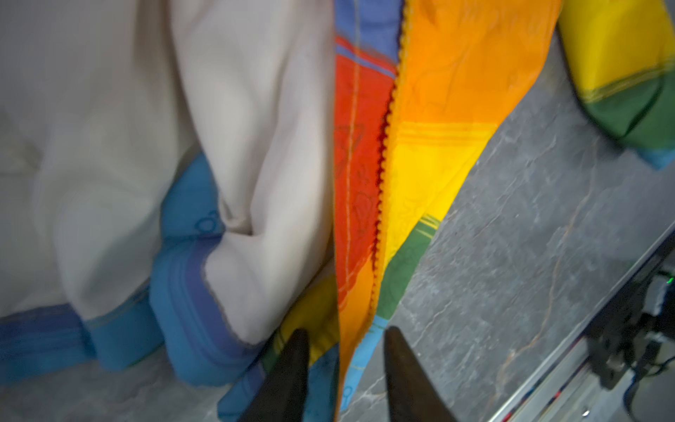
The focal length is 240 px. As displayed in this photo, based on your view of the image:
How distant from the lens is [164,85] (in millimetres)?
77

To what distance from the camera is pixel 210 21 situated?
0.227ft

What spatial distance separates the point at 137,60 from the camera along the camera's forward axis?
0.238 ft

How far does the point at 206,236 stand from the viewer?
9.1 centimetres

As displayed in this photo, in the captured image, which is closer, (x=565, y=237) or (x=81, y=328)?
(x=81, y=328)

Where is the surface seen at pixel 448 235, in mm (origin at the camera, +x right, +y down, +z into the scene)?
(63, 15, 140)

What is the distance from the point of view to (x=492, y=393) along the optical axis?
0.172 metres

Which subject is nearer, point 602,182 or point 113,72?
point 113,72

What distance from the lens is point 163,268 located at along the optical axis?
0.263ft

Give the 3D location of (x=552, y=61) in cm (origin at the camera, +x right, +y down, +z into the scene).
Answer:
(14.1, -9.1, 15.8)

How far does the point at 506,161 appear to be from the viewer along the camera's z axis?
0.152m

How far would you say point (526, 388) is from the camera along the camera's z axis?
188 mm

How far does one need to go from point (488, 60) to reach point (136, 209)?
0.500ft

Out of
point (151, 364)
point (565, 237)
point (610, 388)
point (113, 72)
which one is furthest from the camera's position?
point (610, 388)

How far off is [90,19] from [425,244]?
0.473ft

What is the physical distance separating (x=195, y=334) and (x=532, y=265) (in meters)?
0.210

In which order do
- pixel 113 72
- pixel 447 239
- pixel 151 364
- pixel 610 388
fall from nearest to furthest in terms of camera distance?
pixel 113 72
pixel 151 364
pixel 447 239
pixel 610 388

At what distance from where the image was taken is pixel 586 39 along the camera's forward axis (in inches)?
5.89

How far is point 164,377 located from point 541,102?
25.0 centimetres

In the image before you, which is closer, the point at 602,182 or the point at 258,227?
the point at 258,227

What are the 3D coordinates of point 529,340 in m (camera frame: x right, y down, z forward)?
(0.145, 0.096, 0.182)

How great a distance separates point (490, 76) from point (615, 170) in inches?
7.36

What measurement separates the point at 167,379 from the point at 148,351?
19 mm
